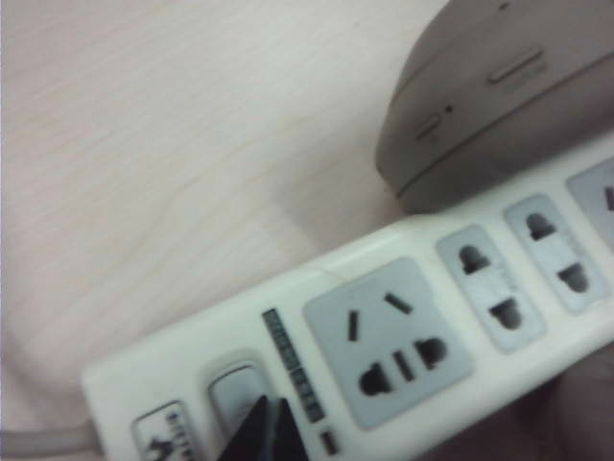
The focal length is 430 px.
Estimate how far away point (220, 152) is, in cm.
15.9
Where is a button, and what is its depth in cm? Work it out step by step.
Location: (235, 393)
Endpoints: (217, 410), (267, 385)
Span in pixels = √((267 - 217)² + (410 - 385)²) = 56 px
Actual span ≈ 1.2 cm
Distance = focal length · actual span / span in pixels = 430 · 1.2 / 56 = 9.2 cm
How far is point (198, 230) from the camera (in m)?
0.149
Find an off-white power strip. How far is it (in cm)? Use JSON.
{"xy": [404, 335], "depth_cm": 10.7}
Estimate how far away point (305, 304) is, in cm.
10.7
